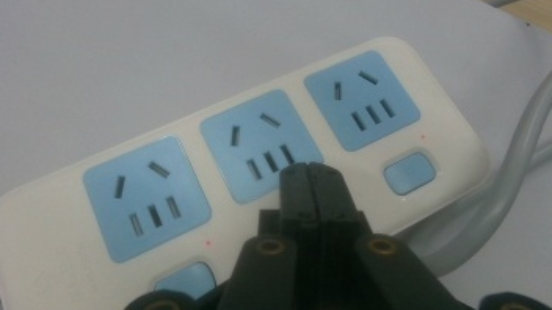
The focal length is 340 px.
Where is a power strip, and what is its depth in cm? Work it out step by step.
Pixel: (179, 193)
Endpoints: (0, 293), (455, 106)
Size in the image = sqrt((455 - 0)^2 + (293 - 106)^2) = 492 px
Physical size: about 16.4 cm
Depth = focal length * physical size / size in the image = 340 * 16.4 / 492 = 11.3 cm
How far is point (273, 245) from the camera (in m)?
0.072
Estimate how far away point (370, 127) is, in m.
0.123
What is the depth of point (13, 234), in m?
0.106
